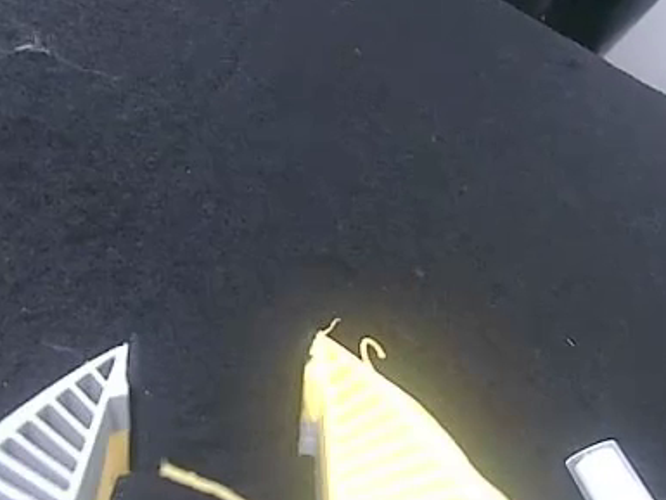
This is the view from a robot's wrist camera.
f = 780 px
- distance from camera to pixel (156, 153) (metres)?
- ~0.276 m
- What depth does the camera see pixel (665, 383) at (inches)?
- ~12.5 in
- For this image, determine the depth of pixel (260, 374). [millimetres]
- ~245 mm
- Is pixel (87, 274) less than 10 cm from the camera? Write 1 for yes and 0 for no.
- 0
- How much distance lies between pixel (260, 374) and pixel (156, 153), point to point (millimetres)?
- ~90 mm
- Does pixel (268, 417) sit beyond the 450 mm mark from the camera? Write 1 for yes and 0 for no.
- 0
